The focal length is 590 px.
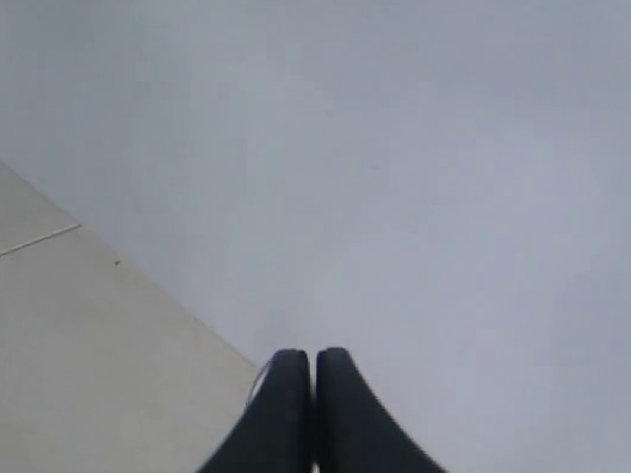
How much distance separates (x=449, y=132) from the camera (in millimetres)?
487

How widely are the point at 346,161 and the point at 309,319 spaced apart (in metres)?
0.214

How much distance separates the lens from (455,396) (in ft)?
1.943

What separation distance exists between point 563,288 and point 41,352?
0.620 metres

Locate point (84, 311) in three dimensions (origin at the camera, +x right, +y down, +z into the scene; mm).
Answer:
(-322, 104, 816)

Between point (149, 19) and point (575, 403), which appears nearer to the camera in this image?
point (575, 403)

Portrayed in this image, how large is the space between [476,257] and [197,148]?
0.357 metres

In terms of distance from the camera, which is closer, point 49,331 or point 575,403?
point 575,403

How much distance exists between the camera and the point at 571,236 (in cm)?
45.8

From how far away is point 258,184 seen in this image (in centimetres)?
65.5

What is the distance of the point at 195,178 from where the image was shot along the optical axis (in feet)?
2.374

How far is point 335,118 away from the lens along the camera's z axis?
1.816 feet

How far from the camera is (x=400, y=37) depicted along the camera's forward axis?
0.480 m

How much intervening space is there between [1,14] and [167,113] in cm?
36.6

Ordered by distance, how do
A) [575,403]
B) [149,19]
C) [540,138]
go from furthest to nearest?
[149,19] > [575,403] > [540,138]

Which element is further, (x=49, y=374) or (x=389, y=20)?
(x=49, y=374)

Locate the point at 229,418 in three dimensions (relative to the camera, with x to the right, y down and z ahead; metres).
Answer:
(-0.106, 0.225, 0.728)

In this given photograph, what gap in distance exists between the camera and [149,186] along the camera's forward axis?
791 millimetres

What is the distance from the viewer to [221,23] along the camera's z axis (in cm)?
59.6

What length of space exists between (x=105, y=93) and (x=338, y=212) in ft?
1.264

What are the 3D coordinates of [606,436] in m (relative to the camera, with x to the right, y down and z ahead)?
(0.244, 0.168, 0.506)

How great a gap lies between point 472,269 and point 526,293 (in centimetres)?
4.8

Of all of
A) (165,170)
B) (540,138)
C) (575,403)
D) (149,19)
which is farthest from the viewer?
(165,170)
